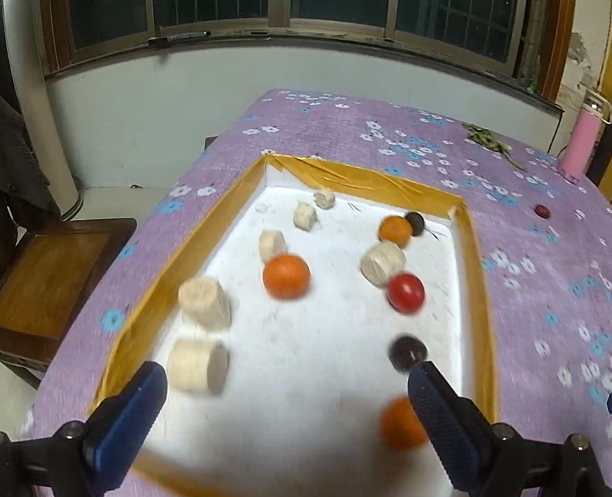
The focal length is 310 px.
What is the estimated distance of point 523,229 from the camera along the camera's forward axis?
1.122 feet

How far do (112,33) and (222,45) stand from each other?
2.210 feet

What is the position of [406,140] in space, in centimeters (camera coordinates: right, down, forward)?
(17.7, -19.1, 50.5)

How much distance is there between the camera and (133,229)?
0.678 metres

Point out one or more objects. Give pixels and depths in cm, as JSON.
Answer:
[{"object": "shiny red tomato-like fruit", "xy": [406, 293], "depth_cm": 22.2}]

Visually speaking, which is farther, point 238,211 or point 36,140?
point 36,140

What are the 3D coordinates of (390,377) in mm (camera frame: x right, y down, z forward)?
(58, 86, 193)

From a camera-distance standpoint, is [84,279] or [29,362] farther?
[84,279]

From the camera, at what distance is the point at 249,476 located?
0.453 ft

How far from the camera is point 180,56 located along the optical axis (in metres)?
1.133

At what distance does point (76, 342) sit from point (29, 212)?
0.775 m

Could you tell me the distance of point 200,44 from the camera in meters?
1.100

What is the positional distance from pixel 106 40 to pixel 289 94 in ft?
4.374

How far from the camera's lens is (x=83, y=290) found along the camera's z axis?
1.750 feet

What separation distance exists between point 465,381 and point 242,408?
154mm

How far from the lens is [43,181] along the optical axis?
636 millimetres

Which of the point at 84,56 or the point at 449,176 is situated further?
the point at 84,56

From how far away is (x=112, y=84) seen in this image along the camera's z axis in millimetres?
1207
